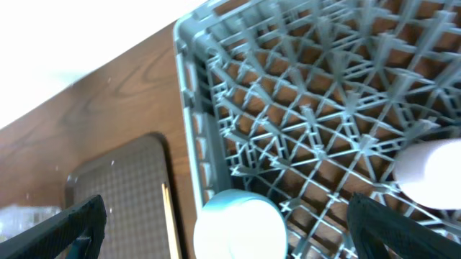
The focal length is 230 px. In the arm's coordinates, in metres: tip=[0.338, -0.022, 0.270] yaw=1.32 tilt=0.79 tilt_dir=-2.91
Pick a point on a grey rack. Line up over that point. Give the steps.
Grey rack: at (359, 57)
Spot straight below the gripper: (309, 197)
Error right in the image ≈ 0.085 m
Error up in the image ≈ 0.195 m
Image right, in the arm's axes = (cos(yaw), sin(yaw)) = (cos(1.32), sin(1.32)) = (0.248, 0.969)
Image up, in the arm's axes = (-sin(yaw), cos(yaw)) = (-0.969, 0.248)
Move = error right × image right + error up × image up = 0.085 × (0.248, 0.969) + 0.195 × (-0.969, 0.248) = (-0.168, 0.131) m
New position = tip + move = (0.338, -0.022) + (-0.168, 0.131) = (0.170, 0.109) m
Length of the move = √((-0.168)² + 0.131²) = 0.213 m
Already lined up (within 0.02 m)? 0.213 ≥ 0.02, so no
